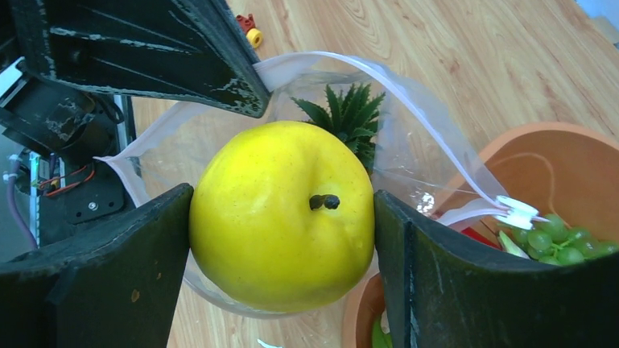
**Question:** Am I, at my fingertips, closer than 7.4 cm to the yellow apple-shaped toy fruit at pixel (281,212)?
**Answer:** yep

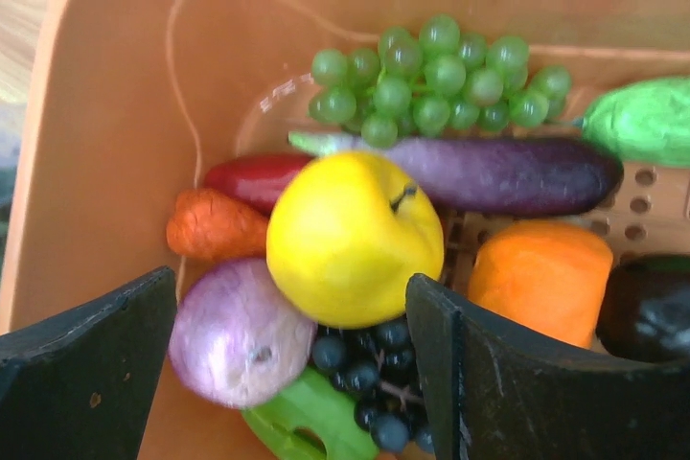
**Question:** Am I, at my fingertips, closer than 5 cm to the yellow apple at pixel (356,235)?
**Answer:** yep

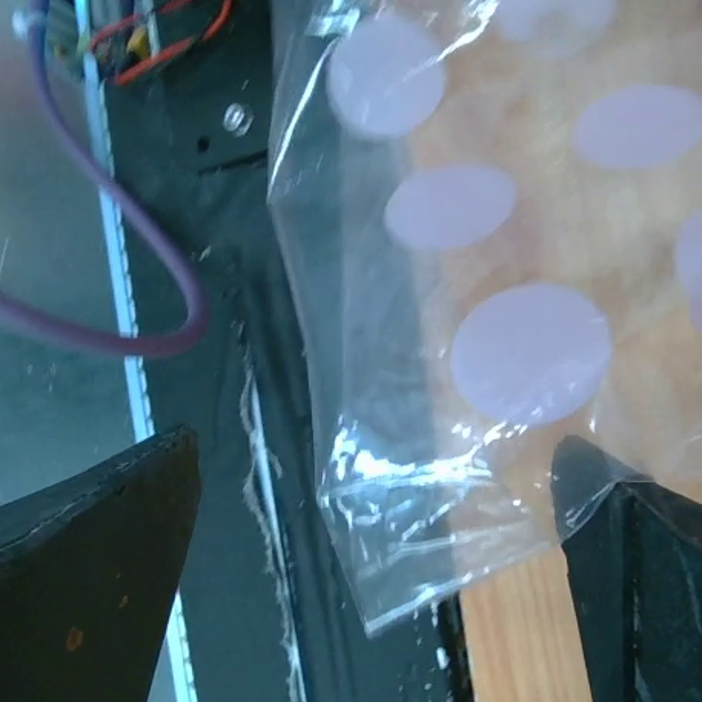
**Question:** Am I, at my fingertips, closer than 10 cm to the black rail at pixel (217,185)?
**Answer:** nope

